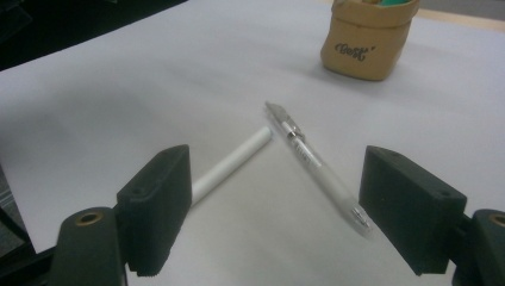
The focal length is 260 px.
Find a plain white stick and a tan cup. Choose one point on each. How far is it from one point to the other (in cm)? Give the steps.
Plain white stick: at (236, 159), depth ≈ 20.5 cm
Tan cup: at (368, 28), depth ≈ 23.7 cm
Gap across the image ≈ 16.9 cm
Depth gap = 23.7 - 20.5 = 3.2 cm
Total distance = sqrt(gap across the image^2 + depth gap^2) = sqrt(16.9^2 + 3.2^2) = 17.2 cm
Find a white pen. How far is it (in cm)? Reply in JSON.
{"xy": [329, 181], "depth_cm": 18.9}
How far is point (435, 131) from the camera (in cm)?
21.8
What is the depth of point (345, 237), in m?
0.163
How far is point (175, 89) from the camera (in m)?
0.299
